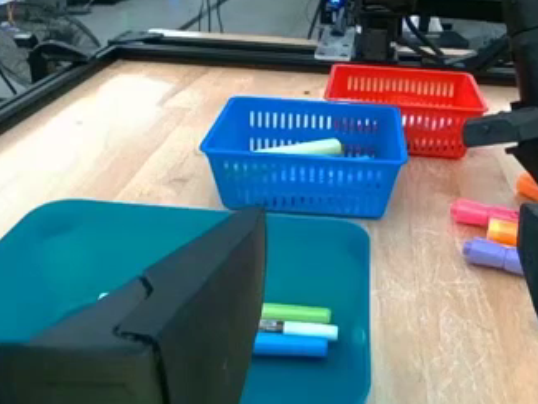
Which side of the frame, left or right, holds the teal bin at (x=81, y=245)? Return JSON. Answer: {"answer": "left"}
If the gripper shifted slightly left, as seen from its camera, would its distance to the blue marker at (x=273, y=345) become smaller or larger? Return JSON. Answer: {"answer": "smaller"}
